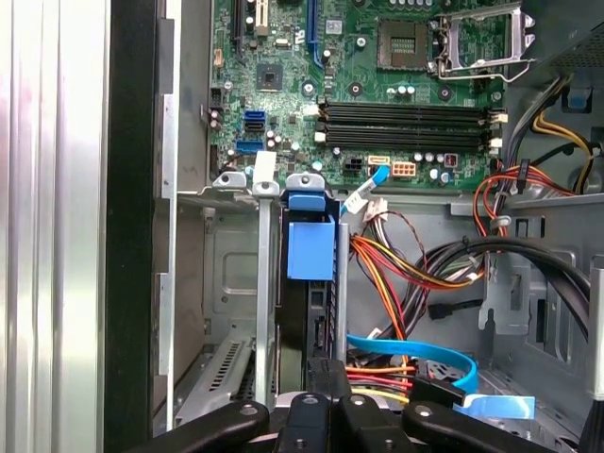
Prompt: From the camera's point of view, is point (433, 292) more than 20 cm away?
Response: Yes

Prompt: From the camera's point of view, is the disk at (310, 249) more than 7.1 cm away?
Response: Yes

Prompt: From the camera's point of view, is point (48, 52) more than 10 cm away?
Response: Yes

